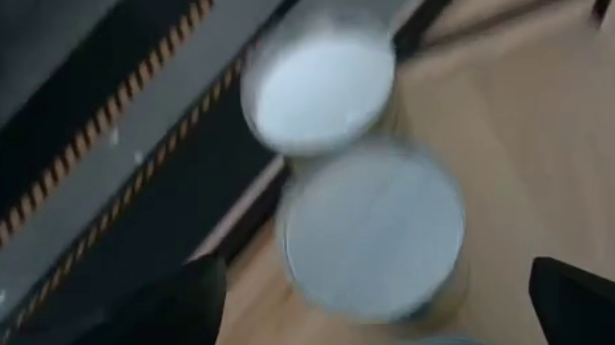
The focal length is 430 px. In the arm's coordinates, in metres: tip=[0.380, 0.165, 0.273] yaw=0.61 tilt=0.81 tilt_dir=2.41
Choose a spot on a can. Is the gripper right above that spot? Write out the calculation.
Can: at (371, 208)
Where the gripper would land: (404, 303)
Error right in the image ~ -0.010 m
Error up in the image ~ 0.033 m
Image right, in the arm's axes = (cos(yaw), sin(yaw)) = (cos(0.61), sin(0.61)) = (0.820, 0.573)
Image up, in the arm's axes = (-sin(yaw), cos(yaw)) = (-0.573, 0.820)
Move = error right * image right + error up * image up = -0.010 * (0.820, 0.573) + 0.033 * (-0.573, 0.820) = (-0.027, 0.021) m
New position = tip + move = (0.380, 0.165) + (-0.027, 0.021) = (0.353, 0.186) m
Distance to move = sqrt((-0.027)**2 + 0.021**2) = 0.034 m
Lined up (within 0.02 m)? 0.034 >= 0.02, so no
